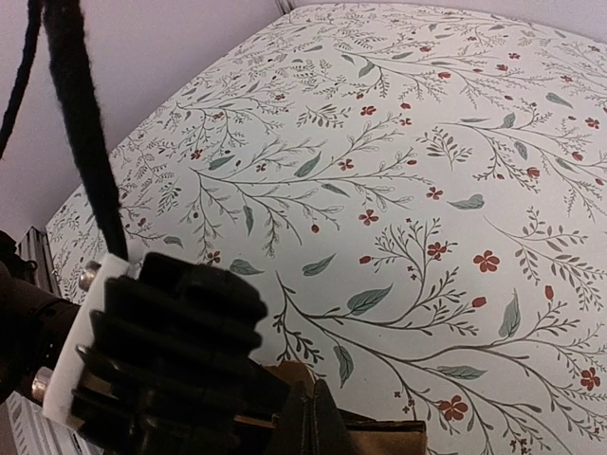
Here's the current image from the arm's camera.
For this photo, is point column 304, row 164 or point column 349, row 300 closer to the camera?
(1) point column 349, row 300
(2) point column 304, row 164
1

Measure point column 349, row 300 to point column 304, row 164, straight line.
(1) 14.1 centimetres
(2) 7.1 centimetres
1

In this picture, how far from the camera is point column 272, row 236?
(1) 6.4 centimetres
(2) 3.2 centimetres
(3) 12.9 centimetres
(4) 26.0 centimetres
4

